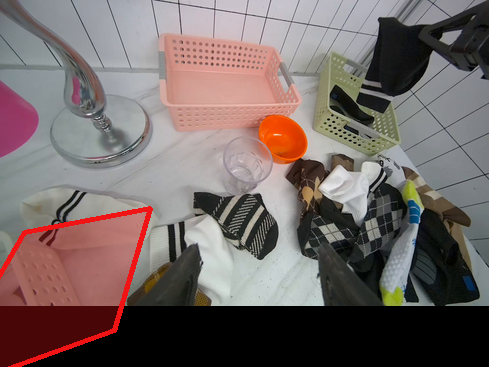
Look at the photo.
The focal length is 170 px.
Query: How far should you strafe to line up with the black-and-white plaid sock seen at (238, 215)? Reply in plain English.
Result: Maybe 0.025 m to the left.
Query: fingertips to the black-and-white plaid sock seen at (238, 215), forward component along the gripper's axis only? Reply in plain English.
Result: Still 0.154 m.
